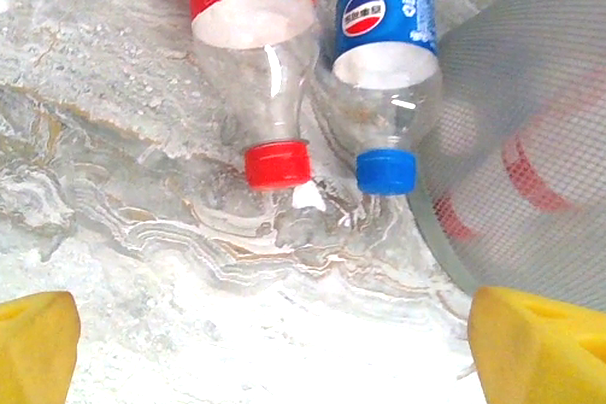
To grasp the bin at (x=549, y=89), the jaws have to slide right.
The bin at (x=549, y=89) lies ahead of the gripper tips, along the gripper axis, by 14.1 centimetres.
